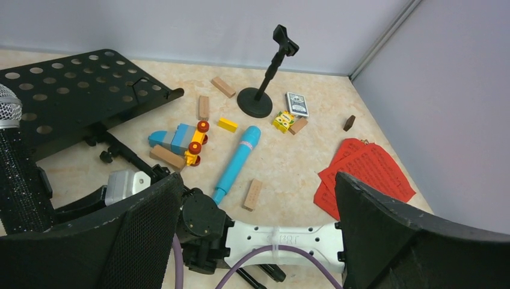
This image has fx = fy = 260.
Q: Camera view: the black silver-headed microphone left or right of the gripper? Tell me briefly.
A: Aligning the TCP with the black silver-headed microphone requires a shift to the left.
